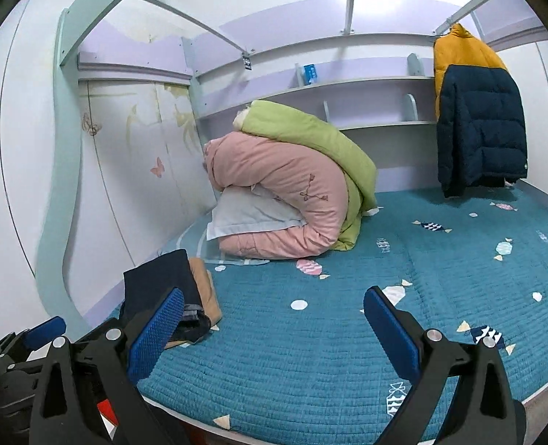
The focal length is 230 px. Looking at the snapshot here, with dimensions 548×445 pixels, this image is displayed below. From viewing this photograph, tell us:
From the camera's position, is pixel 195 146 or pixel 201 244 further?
pixel 195 146

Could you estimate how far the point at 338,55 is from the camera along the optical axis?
945 millimetres

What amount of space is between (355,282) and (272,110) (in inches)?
27.13

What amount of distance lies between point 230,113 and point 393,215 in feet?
3.37

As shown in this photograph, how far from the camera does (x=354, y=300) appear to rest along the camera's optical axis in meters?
0.52

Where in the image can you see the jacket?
(476, 122)

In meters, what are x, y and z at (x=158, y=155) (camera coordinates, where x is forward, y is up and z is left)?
(0.919, 0.314, 0.542)

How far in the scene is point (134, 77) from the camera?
70.4 cm

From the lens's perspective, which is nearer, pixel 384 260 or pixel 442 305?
pixel 442 305

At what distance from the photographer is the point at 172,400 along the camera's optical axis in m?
0.32

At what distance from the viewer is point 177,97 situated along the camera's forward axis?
1031 millimetres

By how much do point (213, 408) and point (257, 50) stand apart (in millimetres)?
1527

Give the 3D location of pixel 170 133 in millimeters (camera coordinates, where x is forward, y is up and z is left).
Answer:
(998, 459, 526)

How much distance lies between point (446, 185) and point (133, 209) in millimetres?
1370

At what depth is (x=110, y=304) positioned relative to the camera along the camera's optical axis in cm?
58.8

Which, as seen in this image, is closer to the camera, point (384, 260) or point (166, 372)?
point (166, 372)

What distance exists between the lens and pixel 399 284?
1.713 feet

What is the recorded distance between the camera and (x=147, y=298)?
524 millimetres
